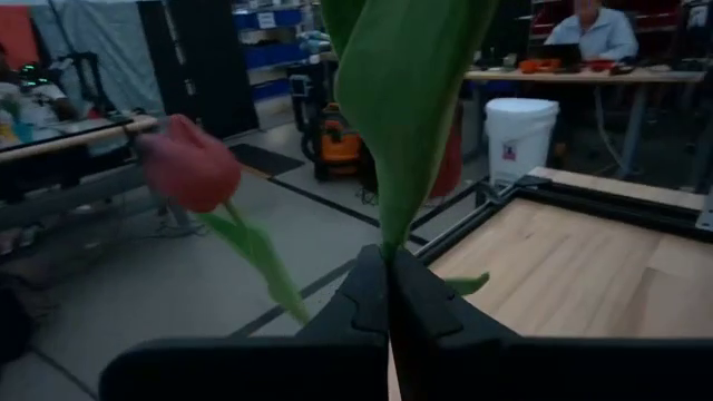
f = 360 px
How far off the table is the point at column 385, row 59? 37.1 centimetres
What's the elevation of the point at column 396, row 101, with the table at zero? 36.1 centimetres
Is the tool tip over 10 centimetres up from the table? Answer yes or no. yes
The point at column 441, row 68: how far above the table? 36.8 centimetres
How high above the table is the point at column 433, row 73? 36.7 centimetres
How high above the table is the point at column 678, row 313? 0.0 centimetres
